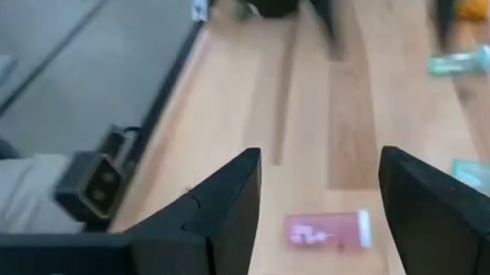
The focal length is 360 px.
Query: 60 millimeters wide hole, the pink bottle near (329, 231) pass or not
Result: yes
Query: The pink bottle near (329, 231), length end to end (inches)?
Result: 2.6 inches
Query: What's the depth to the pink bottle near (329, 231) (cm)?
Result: 28.0 centimeters
